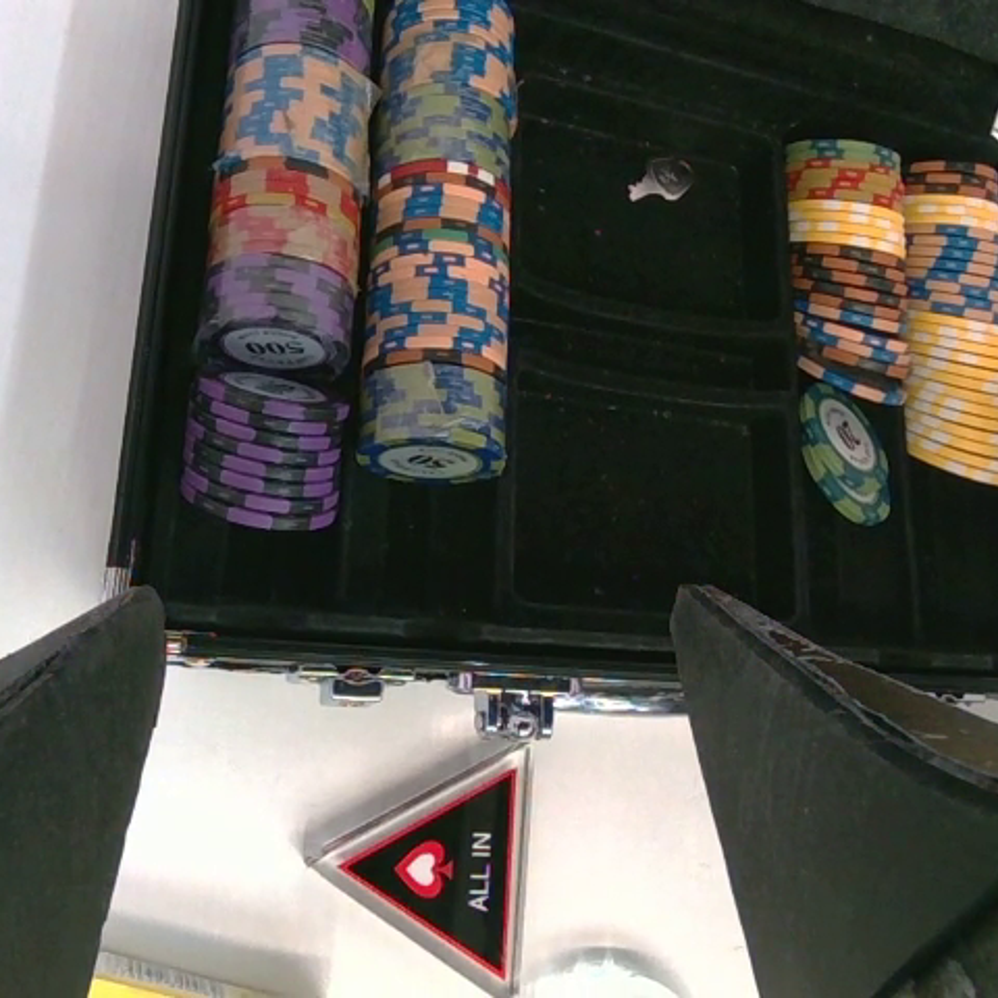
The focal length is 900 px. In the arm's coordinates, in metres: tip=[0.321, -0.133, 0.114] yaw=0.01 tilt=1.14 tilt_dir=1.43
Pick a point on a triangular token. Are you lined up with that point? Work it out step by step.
Triangular token: pixel (427, 863)
Where the gripper would land if lowered vertically: (333, 640)
Offset right in the image: about 0.034 m
Offset up in the image: about -0.056 m
Image right, in the arm's axes = (cos(yaw), sin(yaw)) = (cos(0.01), sin(0.01)) = (1.000, 0.010)
Image up, in the arm's axes = (-sin(yaw), cos(yaw)) = (-0.010, 1.000)
Move = offset right * image right + offset up * image up = 0.034 * (1.000, 0.010) + (-0.056) * (-0.010, 1.000) = (0.035, -0.056) m
New position = tip + move = (0.321, -0.133) + (0.035, -0.056) = (0.356, -0.189) m
Distance to move = sqrt(0.035^2 + (-0.056)^2) = 0.066 m
Lined up (within 0.02 m)? 0.066 >= 0.02, so no
